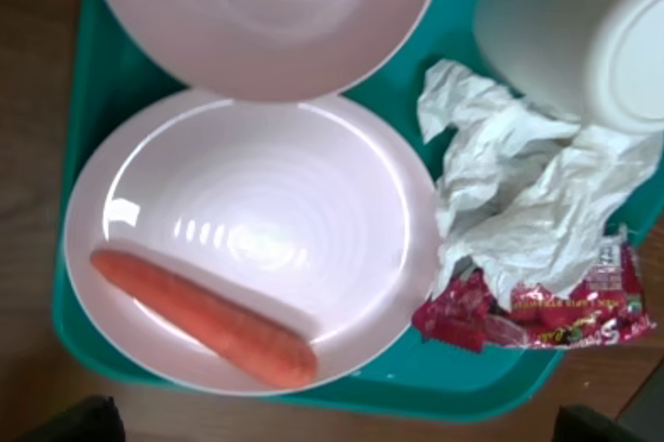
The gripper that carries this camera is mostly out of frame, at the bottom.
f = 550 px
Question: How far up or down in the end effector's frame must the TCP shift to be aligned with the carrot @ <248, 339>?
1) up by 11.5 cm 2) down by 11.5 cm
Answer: 2) down by 11.5 cm

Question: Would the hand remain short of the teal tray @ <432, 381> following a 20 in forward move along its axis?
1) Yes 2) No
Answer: 2) No

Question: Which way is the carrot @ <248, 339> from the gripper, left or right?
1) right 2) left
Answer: 2) left

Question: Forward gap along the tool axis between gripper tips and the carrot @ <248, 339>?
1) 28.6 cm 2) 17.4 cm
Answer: 2) 17.4 cm

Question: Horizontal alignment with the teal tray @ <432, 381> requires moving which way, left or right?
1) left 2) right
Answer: 2) right

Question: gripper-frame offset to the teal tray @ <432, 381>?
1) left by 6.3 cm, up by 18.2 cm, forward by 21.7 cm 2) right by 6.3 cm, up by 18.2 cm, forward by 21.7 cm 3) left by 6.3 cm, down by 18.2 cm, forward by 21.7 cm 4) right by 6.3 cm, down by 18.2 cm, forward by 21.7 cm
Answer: 4) right by 6.3 cm, down by 18.2 cm, forward by 21.7 cm

